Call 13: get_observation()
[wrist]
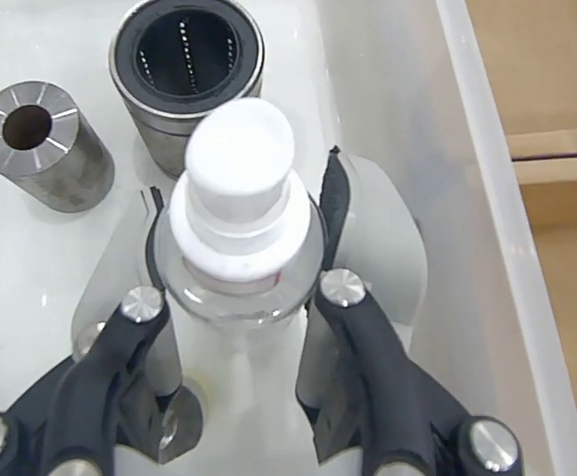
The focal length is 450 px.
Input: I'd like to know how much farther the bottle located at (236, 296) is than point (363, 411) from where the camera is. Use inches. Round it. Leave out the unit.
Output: 1
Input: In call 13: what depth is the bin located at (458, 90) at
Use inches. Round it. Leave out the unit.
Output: 5
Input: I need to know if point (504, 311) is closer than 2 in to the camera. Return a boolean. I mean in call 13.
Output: False
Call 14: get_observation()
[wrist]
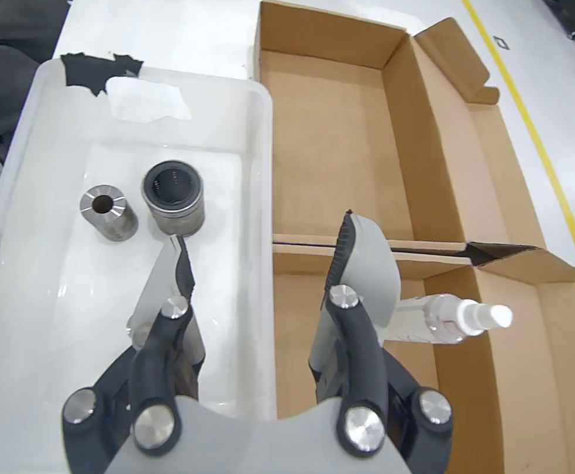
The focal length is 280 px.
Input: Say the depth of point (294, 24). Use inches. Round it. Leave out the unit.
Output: 15
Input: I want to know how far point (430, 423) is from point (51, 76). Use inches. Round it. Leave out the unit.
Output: 13
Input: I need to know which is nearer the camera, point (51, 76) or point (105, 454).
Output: point (105, 454)
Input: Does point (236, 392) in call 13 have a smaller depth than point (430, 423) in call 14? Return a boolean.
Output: False
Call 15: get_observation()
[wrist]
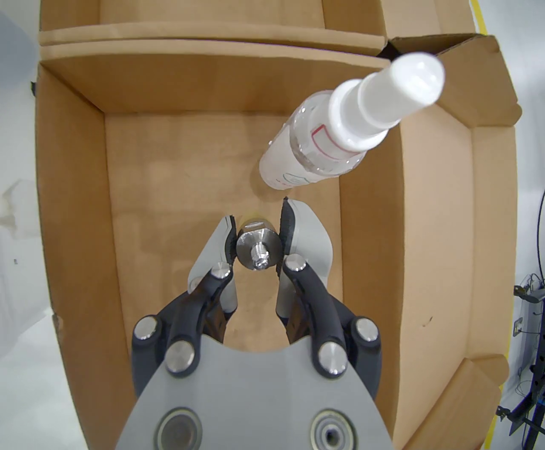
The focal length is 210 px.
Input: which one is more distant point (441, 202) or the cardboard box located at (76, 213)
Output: point (441, 202)
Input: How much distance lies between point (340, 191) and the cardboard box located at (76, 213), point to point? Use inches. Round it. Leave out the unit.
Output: 8
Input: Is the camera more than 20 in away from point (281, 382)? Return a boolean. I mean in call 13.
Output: False
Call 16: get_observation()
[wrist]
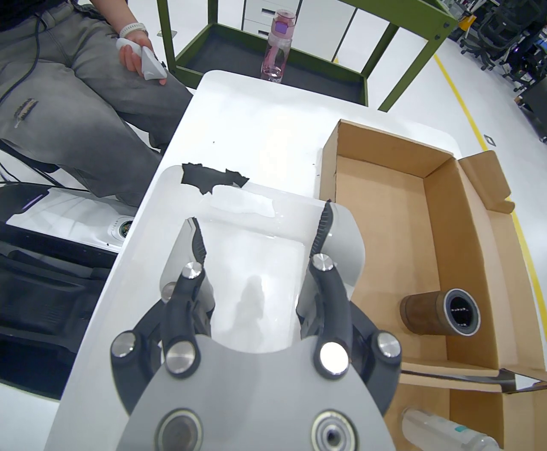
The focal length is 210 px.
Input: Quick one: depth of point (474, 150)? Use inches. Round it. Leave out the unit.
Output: 61
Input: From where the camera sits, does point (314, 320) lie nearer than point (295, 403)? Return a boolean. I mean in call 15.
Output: False
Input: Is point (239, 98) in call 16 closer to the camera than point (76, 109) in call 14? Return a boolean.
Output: False
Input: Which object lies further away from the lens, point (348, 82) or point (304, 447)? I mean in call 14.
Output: point (348, 82)
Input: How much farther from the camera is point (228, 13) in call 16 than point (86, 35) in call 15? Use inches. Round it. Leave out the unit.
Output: 66
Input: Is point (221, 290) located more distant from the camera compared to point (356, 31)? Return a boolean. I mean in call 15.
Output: False
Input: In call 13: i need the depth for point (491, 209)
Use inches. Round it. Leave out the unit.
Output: 4
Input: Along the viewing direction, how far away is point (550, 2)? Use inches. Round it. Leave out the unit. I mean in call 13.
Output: 9
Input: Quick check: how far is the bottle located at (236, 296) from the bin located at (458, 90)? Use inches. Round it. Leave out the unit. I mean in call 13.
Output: 3
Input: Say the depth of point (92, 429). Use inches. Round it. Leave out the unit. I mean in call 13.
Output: 3
